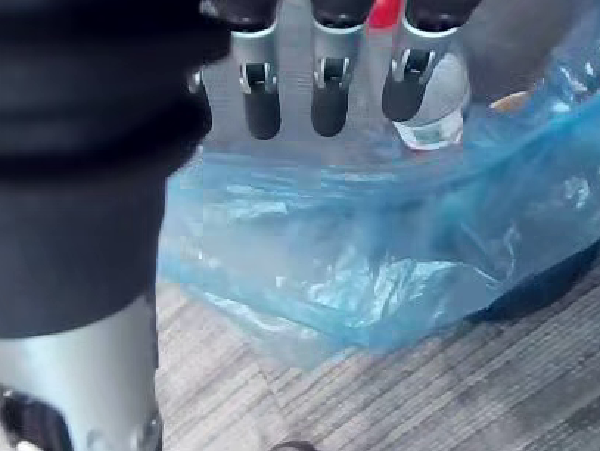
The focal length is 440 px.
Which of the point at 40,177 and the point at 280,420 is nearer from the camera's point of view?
the point at 40,177

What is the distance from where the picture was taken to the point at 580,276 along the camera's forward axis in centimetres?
37.4

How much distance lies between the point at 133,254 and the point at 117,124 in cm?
2.8

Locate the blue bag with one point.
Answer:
(416, 242)

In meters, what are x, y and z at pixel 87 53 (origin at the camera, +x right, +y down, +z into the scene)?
(-0.023, -0.019, 0.048)

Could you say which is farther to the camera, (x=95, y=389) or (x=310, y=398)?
(x=310, y=398)

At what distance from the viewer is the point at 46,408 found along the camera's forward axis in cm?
8.2

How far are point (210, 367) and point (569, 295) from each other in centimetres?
37.9

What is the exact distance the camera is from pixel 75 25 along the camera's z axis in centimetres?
4.7

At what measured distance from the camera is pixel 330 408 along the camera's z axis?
44.0 centimetres

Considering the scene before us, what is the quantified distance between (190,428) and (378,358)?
0.793ft

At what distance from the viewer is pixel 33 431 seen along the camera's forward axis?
0.08m

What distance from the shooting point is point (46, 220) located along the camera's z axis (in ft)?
0.21

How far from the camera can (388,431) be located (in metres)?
0.41

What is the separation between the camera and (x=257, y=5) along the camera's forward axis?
7.3 centimetres

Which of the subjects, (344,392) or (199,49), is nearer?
(199,49)

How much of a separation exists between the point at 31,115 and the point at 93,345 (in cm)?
4.6

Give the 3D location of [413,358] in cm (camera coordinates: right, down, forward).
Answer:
(10.4, 12.4, 41.8)
